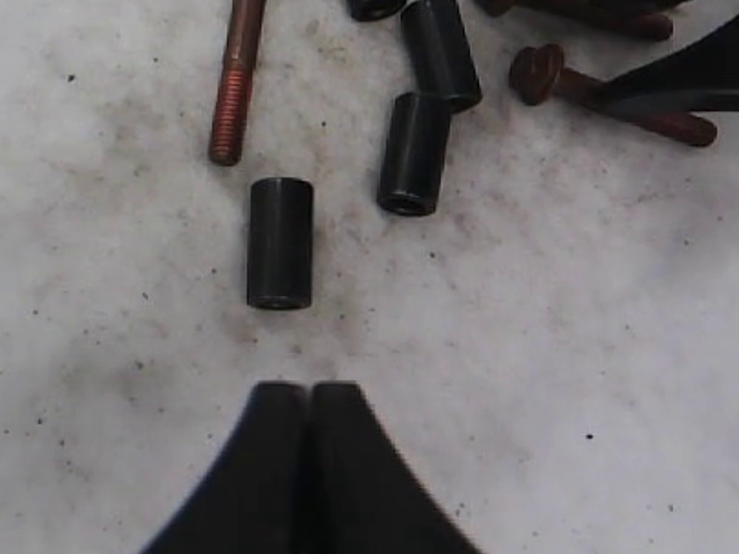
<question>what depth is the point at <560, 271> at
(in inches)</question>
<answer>11.2in</answer>
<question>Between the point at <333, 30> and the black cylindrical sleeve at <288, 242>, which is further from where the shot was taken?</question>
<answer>the point at <333, 30></answer>
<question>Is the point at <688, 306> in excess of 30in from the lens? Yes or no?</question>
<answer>no</answer>
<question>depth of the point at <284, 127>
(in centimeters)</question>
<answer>26.0cm</answer>
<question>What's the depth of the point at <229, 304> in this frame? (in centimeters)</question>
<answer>24.4cm</answer>
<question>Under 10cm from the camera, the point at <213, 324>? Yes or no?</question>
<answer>no</answer>
